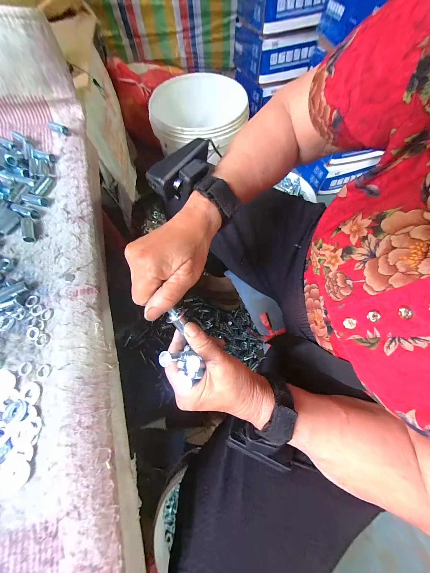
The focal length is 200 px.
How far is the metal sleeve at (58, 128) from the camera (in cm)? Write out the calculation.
Edge pixels: (48, 124), (70, 133)
Real size ~ 4.1 cm
Apparent size = sqrt((70 - 48)**2 + (133 - 124)**2) = 24 px
Distance = focal length * real size / apparent size = 200 * 4.1 / 24 = 34.2 cm
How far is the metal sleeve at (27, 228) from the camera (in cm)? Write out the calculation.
Edge pixels: (26, 217), (29, 242)
Real size ~ 3.4 cm
Apparent size = sqrt((29 - 26)**2 + (242 - 217)**2) = 25 px
Distance = focal length * real size / apparent size = 200 * 3.4 / 25 = 27.2 cm
